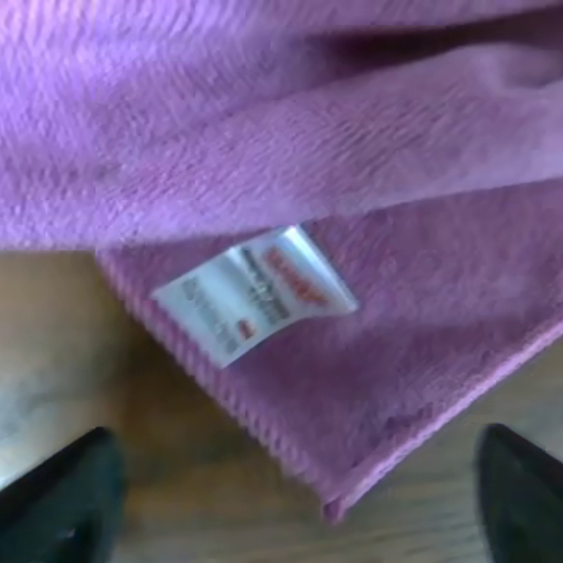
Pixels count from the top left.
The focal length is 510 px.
How wide do my fingers need to spread to hold the small white tag at 269,283? In centimetres, please.
Approximately 2.1 cm.
Longest visible extent of the small white tag at 269,283? In centimetres, please.
Approximately 3.3 cm.
How far off is the small white tag at 269,283 from whoever took this picture? In centimetres, please.
Approximately 10.8 cm.
How far from the cloth at 11,150 is the small white tag at 269,283? In centimetres, please.
Approximately 5.3 cm.
